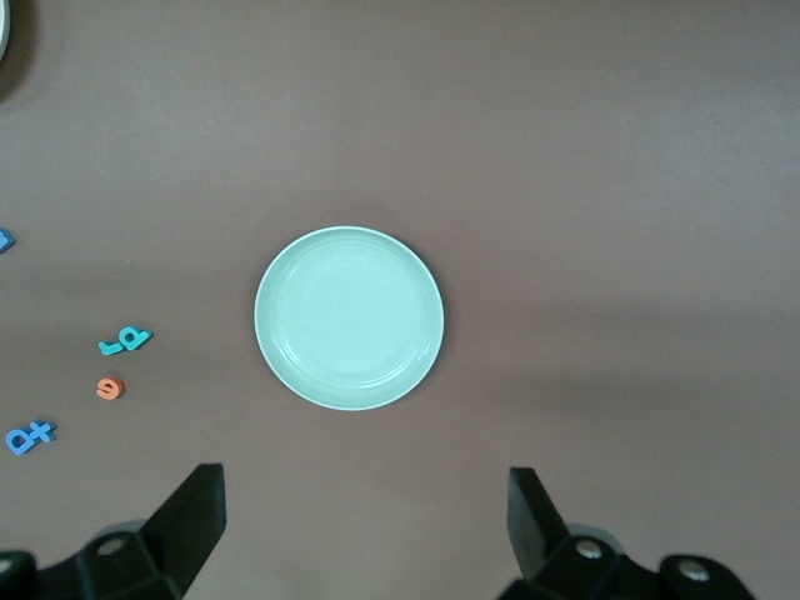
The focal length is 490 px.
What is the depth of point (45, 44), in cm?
48.5
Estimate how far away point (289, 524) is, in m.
0.59
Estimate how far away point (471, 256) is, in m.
0.51
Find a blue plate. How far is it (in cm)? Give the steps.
Position in the image: (348, 303)
Edges: (255, 318), (443, 318)
Size in the image = 443 - 255 = 188 px
Real size ≈ 19.6 cm
Depth = focal length × real size / size in the image = 490 × 19.6 / 188 = 51.1 cm
